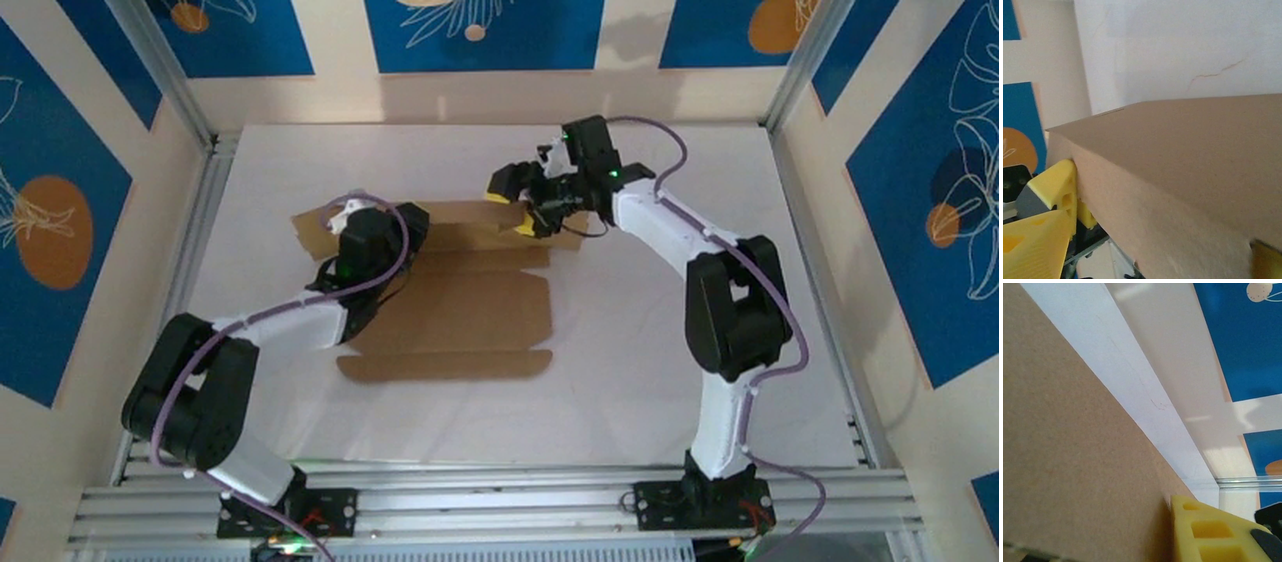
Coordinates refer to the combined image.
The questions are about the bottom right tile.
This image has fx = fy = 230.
Question: What's the camera's distance to the paper box at pixel x=1055, y=428? Use centimetres. A rough figure will do.
Answer: 5

Question: How much extra distance from the camera does the spot at pixel x=1279, y=357 have compared with the spot at pixel x=1049, y=299? Use centimetres. A rough figure will do.
Answer: 14

Question: distance from camera to the spot at pixel x=1215, y=514? Use centimetres. A rough figure will do.
Answer: 7

Question: What is the distance between the camera and the spot at pixel x=1101, y=333? Use centimetres. A rough figure will do.
Answer: 34

Question: camera to the spot at pixel x=1092, y=322 distance pls
Use centimetres. A rough figure will do.
Answer: 32

Question: Less than 60cm between the lens and the spot at pixel x=1275, y=332? Return a boolean.
Answer: True

Question: How far off is the spot at pixel x=1092, y=322 from the paper box at pixel x=1055, y=428? Use centimetres. A rough figure will do.
Answer: 31

